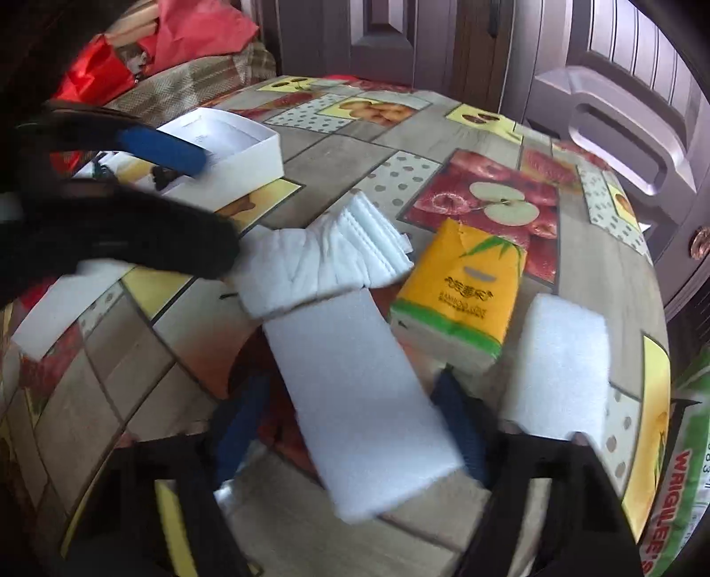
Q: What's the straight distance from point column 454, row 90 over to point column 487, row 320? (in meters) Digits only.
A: 0.599
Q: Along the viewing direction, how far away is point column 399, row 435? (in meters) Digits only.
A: 0.088
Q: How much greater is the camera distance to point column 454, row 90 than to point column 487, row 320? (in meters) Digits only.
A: 0.335
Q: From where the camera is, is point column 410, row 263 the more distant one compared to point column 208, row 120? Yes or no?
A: No.
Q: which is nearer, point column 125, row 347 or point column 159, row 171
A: point column 125, row 347
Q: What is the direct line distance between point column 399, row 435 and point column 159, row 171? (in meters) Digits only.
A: 0.320
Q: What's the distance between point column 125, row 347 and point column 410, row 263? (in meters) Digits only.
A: 0.178
